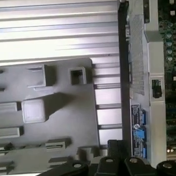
Weighing the spot at pixel (x=84, y=17) against the computer case wall @ (x=142, y=63) for camera distance, the nearer is the computer case wall @ (x=142, y=63).
Measured from the camera, the fixture @ (x=38, y=114) is 0.240 m away.
The spot at pixel (x=170, y=110) has a depth from the camera of 0.343 m.
The spot at pixel (x=104, y=59) has a depth from the camera of 0.377 m.
For the spot at pixel (x=157, y=129) versus the spot at pixel (x=16, y=97), the deeper object is the spot at pixel (x=16, y=97).
In this image, the depth of the spot at pixel (x=123, y=24) is roughly 0.352 m.
